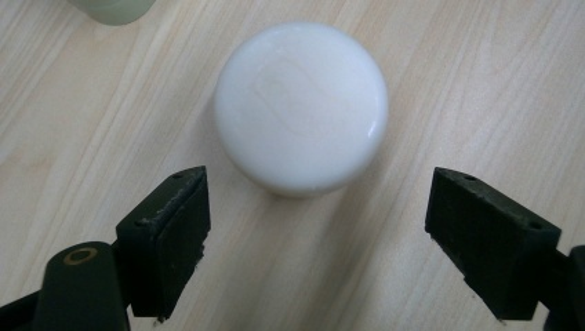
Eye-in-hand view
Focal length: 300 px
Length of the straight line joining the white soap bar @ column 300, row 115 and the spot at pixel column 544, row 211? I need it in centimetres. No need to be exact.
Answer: 12 centimetres
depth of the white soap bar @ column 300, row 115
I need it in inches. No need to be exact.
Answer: 4 inches
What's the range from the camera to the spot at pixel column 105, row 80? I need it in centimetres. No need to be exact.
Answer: 15 centimetres
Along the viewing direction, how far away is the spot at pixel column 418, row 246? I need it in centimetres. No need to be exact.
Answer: 13 centimetres
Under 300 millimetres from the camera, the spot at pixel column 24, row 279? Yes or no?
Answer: yes
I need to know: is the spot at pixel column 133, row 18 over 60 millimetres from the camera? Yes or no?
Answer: yes
